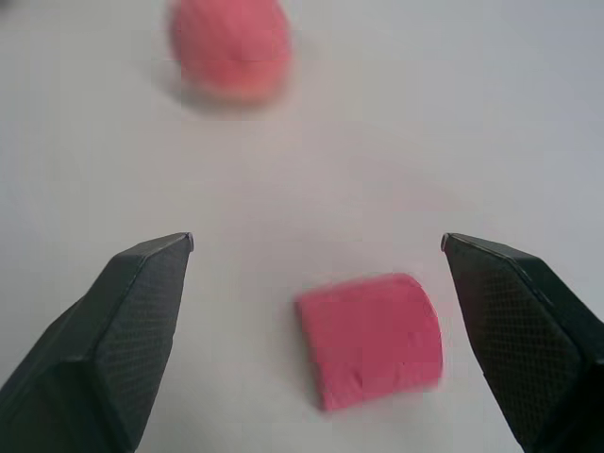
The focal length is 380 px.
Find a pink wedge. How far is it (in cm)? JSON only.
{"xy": [369, 338], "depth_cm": 13.5}
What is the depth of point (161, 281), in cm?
8.0
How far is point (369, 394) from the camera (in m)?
0.128
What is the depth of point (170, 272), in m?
0.086
